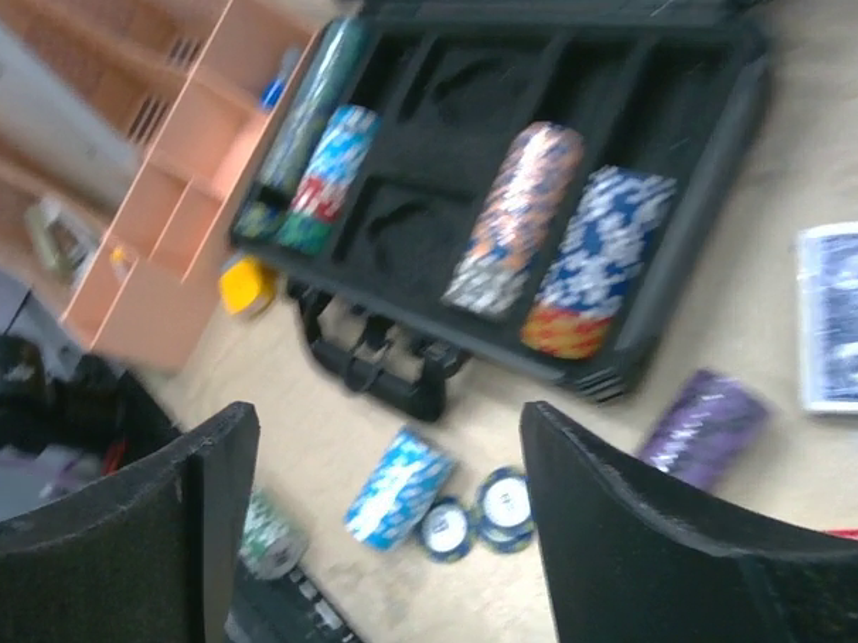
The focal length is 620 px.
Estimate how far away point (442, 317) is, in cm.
35.4
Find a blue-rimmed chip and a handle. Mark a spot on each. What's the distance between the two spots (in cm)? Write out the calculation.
Blue-rimmed chip: pixel (443, 530), depth ≈ 37.3 cm
Handle: pixel (351, 364), depth ≈ 42.0 cm
Offset across the image ≈ 11.6 cm
Depth offset = 42.0 − 37.3 = 4.7 cm
Straight-line distance = √(offset across the image² + depth offset²) = √(11.6² + 4.7²) = 12.5 cm
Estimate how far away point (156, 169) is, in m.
0.52
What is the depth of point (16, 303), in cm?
76.2
